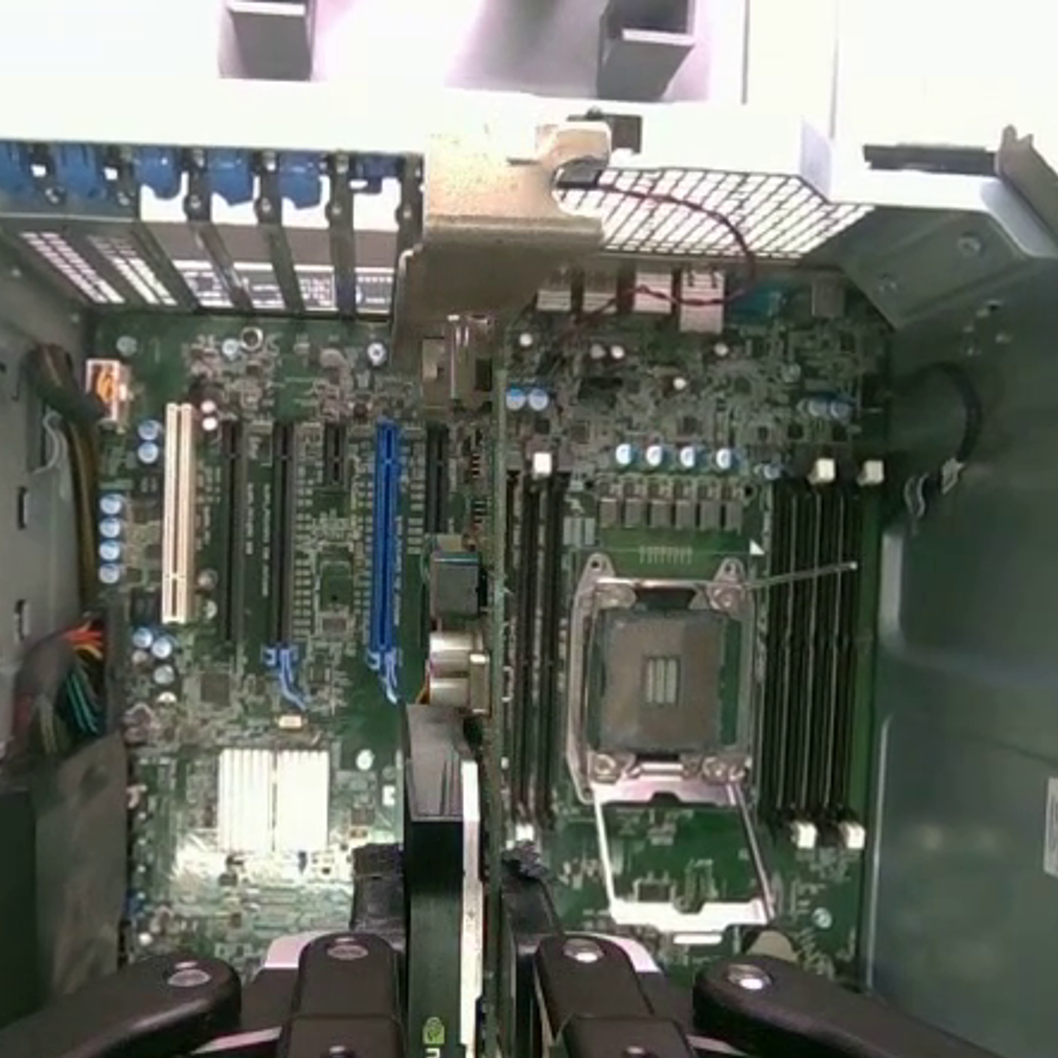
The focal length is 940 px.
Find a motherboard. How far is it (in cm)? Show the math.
Position in the image: (593, 543)
Endpoints: (111, 628), (870, 628)
Size in pixels = 870 − 111 = 759 px
True size ≈ 30.9 cm
Depth = focal length × true size / size in pixels = 940 × 30.9 / 759 = 38.3 cm
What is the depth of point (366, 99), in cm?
22.8
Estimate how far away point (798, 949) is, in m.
0.394
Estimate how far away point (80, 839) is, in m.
0.305
